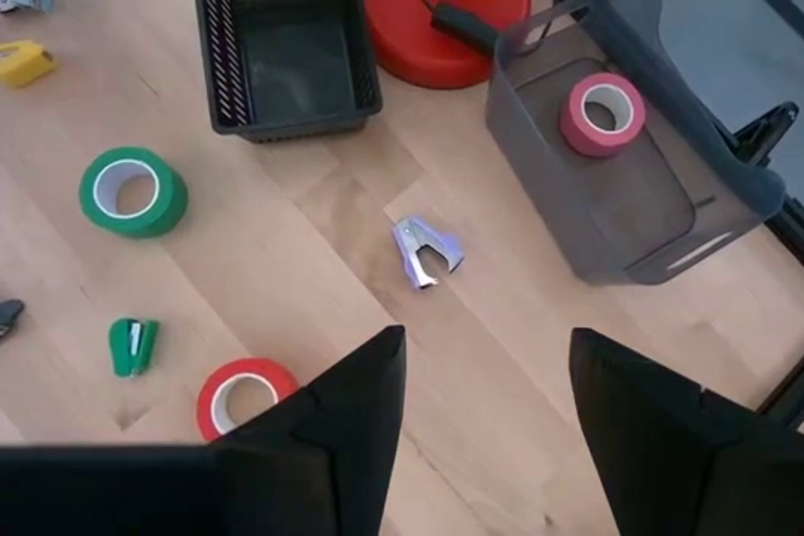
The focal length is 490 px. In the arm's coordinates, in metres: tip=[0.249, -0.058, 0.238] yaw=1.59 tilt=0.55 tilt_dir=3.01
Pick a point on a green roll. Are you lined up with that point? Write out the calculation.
Green roll: pixel (127, 163)
Where the gripper would land: (429, 353)
Error right in the picture ≈ -0.215 m
Error up in the picture ≈ 0.128 m
Picture right, in the arm's axes = (cos(yaw), sin(yaw)) = (cos(1.59), sin(1.59)) = (-0.019, 1.000)
Picture up, in the arm's axes = (-sin(yaw), cos(yaw)) = (-1.000, -0.019)
Move = error right × picture right + error up × picture up = -0.215 × (-0.019, 1.000) + 0.128 × (-1.000, -0.019) = (-0.124, -0.217) m
New position = tip + move = (0.249, -0.058) + (-0.124, -0.217) = (0.125, -0.275) m
Length of the move = √((-0.124)² + (-0.217)²) = 0.250 m
Lined up (within 0.02 m)? 0.250 ≥ 0.02, so no
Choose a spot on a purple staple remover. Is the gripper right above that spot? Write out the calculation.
Purple staple remover: pixel (414, 235)
Where the gripper would land: (429, 353)
Error right in the picture ≈ -0.013 m
Error up in the picture ≈ 0.085 m
Picture right, in the arm's axes = (cos(yaw), sin(yaw)) = (cos(1.59), sin(1.59)) = (-0.019, 1.000)
Picture up, in the arm's axes = (-sin(yaw), cos(yaw)) = (-1.000, -0.019)
Move = error right × picture right + error up × picture up = -0.013 × (-0.019, 1.000) + 0.085 × (-1.000, -0.019) = (-0.085, -0.015) m
New position = tip + move = (0.249, -0.058) + (-0.085, -0.015) = (0.164, -0.073) m
Length of the move = √((-0.085)² + (-0.015)²) = 0.086 m
Lined up (within 0.02 m)? 0.086 ≥ 0.02, so no
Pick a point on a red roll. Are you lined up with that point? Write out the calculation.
Red roll: pixel (259, 369)
Where the gripper would land: (429, 353)
Error right in the picture ≈ -0.115 m
Error up in the picture ≈ -0.012 m
Picture right, in the arm's axes = (cos(yaw), sin(yaw)) = (cos(1.59), sin(1.59)) = (-0.019, 1.000)
Picture up, in the arm's axes = (-sin(yaw), cos(yaw)) = (-1.000, -0.019)
Move = error right × picture right + error up × picture up = -0.115 × (-0.019, 1.000) + (-0.012) × (-1.000, -0.019) = (0.014, -0.115) m
New position = tip + move = (0.249, -0.058) + (0.014, -0.115) = (0.263, -0.173) m
Length of the move = √(0.014² + (-0.115)²) = 0.116 m
Lined up (within 0.02 m)? 0.116 ≥ 0.02, so no
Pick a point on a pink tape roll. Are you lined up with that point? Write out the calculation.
Pink tape roll: pixel (603, 88)
Where the gripper would land: (429, 353)
Error right in the picture ≈ 0.134 m
Error up in the picture ≈ 0.207 m
Picture right, in the arm's axes = (cos(yaw), sin(yaw)) = (cos(1.59), sin(1.59)) = (-0.019, 1.000)
Picture up, in the arm's axes = (-sin(yaw), cos(yaw)) = (-1.000, -0.019)
Move = error right × picture right + error up × picture up = 0.134 × (-0.019, 1.000) + 0.207 × (-1.000, -0.019) = (-0.210, 0.130) m
New position = tip + move = (0.249, -0.058) + (-0.210, 0.130) = (0.039, 0.072) m
Length of the move = √((-0.210)² + 0.130²) = 0.247 m
Lined up (within 0.02 m)? 0.247 ≥ 0.02, so no
